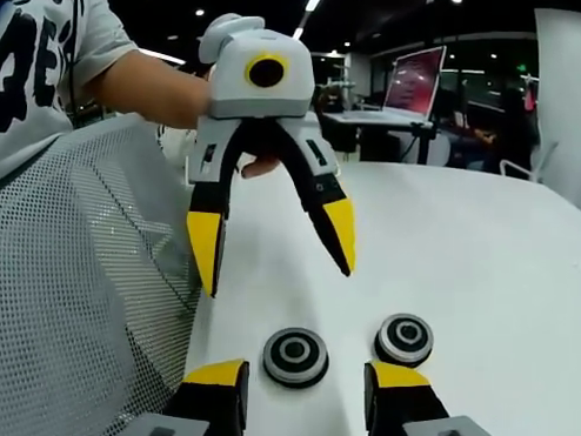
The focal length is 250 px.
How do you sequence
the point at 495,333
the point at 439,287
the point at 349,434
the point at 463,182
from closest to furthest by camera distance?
the point at 349,434
the point at 495,333
the point at 439,287
the point at 463,182

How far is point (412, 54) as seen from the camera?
1.974 ft

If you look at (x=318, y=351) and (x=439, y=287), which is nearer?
(x=318, y=351)

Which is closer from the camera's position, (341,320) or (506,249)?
(341,320)

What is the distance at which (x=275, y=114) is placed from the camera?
176 mm

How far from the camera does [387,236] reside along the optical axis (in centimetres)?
28.9

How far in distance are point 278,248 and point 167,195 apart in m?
0.138

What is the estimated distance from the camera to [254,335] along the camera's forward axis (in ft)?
0.572

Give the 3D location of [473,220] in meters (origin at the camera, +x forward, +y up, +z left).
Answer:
(0.328, 0.003, -0.297)

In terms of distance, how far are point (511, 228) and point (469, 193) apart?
0.145 metres

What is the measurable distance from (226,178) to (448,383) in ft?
0.718

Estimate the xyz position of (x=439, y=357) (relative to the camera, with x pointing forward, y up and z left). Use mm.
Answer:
(141, -104, -112)

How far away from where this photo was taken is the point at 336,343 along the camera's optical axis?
0.165 meters

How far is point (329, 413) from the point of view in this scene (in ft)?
0.386

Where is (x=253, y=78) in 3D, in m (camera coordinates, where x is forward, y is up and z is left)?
(0.144, 0.092, 0.025)

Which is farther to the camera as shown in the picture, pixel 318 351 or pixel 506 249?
pixel 506 249

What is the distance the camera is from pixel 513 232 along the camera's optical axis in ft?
0.972

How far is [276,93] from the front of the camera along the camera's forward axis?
0.514ft

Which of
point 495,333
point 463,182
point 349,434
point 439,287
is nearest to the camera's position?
point 349,434

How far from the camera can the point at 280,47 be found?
0.441 feet

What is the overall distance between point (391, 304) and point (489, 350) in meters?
0.103

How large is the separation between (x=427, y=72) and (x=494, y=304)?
0.620 metres

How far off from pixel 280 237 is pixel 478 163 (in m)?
1.874
